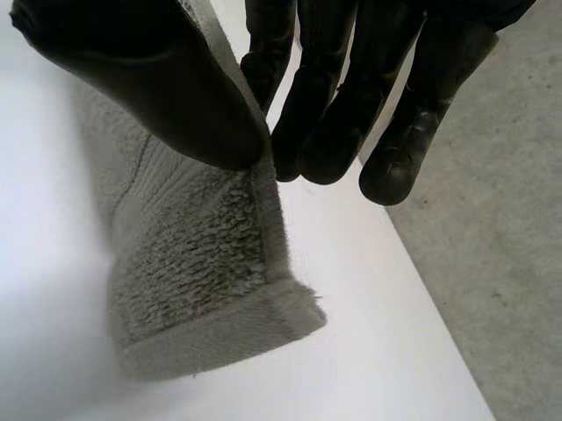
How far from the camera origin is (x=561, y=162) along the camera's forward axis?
52.9cm

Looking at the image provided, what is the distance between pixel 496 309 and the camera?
1.948 feet

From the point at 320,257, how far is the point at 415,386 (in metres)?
0.228

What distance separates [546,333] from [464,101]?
16.13 inches

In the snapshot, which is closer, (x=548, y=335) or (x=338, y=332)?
(x=338, y=332)

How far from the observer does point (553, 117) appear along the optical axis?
53.3cm

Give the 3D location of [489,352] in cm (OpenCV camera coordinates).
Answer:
(37.3, 25.5, 60.4)

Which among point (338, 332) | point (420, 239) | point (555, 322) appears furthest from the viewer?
point (420, 239)

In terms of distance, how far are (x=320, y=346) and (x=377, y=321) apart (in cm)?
14.0

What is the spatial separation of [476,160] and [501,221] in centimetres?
11.4

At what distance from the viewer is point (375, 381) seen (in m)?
0.429

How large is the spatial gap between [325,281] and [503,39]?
1.657 ft

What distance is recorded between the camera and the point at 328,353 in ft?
1.298

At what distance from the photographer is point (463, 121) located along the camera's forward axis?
61.6 cm

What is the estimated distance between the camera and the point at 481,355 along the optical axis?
611 mm

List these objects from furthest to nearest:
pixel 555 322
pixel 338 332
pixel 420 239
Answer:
pixel 420 239 > pixel 555 322 > pixel 338 332

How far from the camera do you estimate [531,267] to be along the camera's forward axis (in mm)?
559

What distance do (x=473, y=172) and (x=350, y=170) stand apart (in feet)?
0.712

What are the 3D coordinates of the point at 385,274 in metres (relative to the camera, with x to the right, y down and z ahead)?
(0.182, 0.113, 0.581)

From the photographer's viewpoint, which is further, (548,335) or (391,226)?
(391,226)

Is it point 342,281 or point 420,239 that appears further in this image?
point 420,239

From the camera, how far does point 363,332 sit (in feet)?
1.513

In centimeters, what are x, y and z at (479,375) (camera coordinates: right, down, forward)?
(36.2, 30.2, 61.4)
